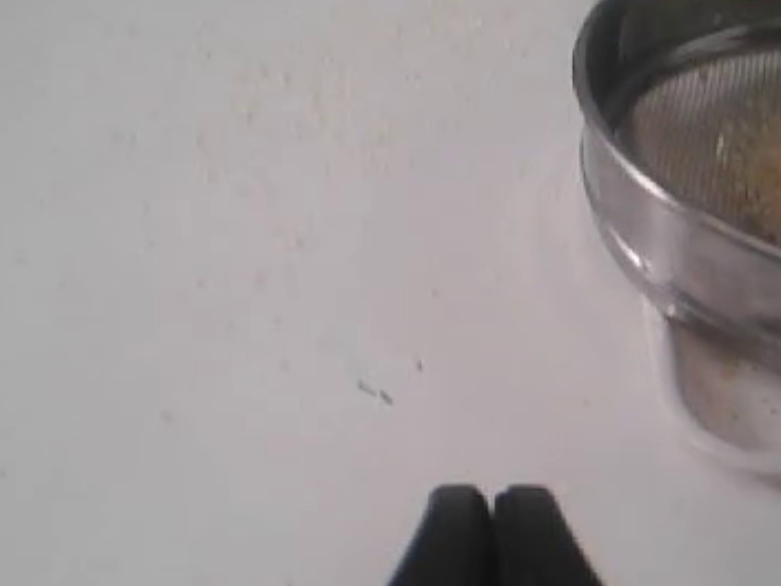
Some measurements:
Suppose a check flags an error unless the sieve sits left of the gripper from the camera's view. Would the check pass?
no

Of the gripper's left or right sides in the wrist camera view, which one lacks the sieve?
left

